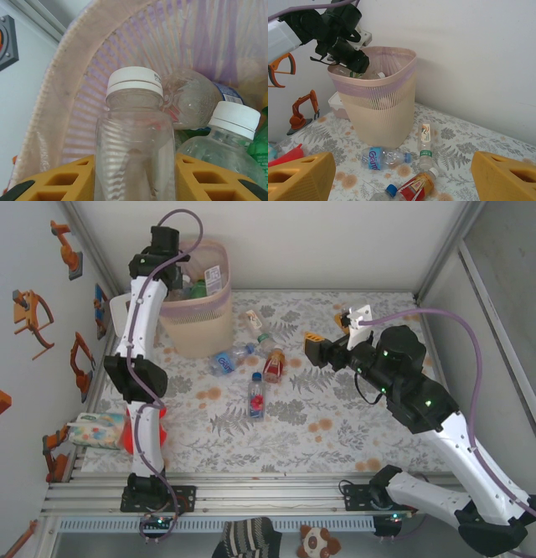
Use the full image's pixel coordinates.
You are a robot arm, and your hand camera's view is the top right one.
State the lateral offset of the bin near x=381, y=119 with respect to the gripper tips.
(A) 6.3 cm to the right
(B) 6.3 cm to the left
(B) 6.3 cm to the left
I need the approach-axis distance from the fingertips to the bin near x=381, y=119.
(A) 16.3 cm
(B) 34.5 cm
(B) 34.5 cm
